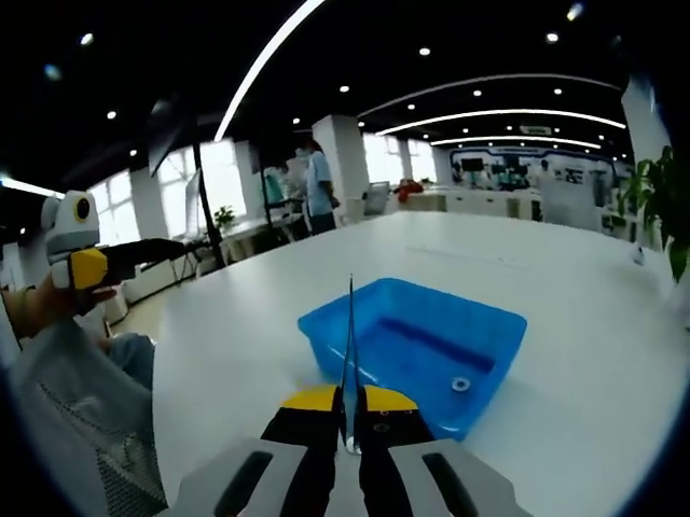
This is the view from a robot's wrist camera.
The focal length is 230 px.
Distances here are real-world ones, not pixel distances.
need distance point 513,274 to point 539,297 Best guess: 8.9 cm.
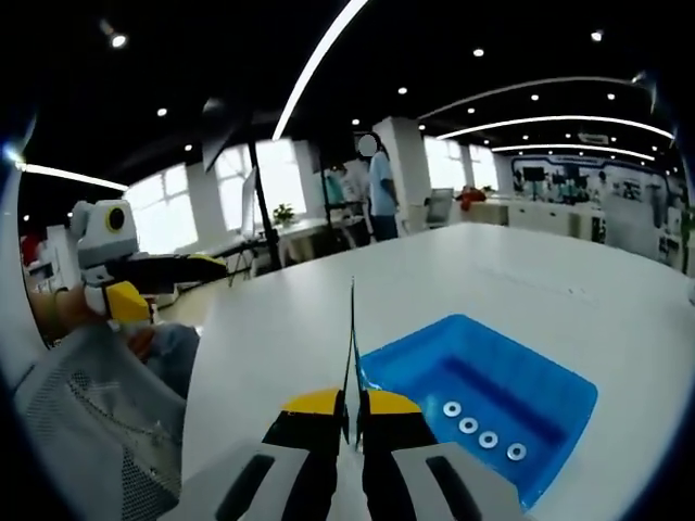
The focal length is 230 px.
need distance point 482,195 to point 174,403 Best guess: 346.7 cm.
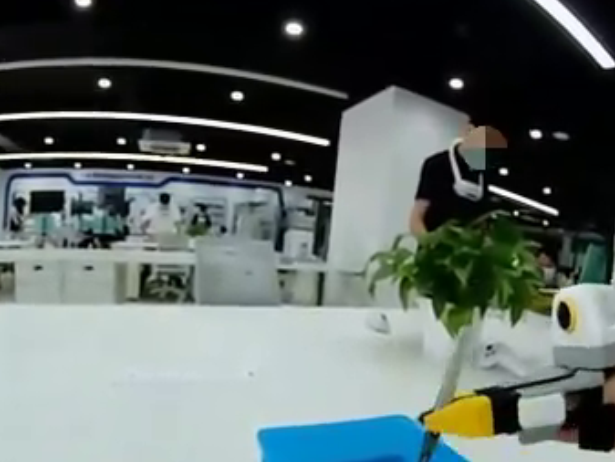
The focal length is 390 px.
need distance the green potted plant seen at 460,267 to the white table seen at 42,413 Best guess: 73.0 cm.
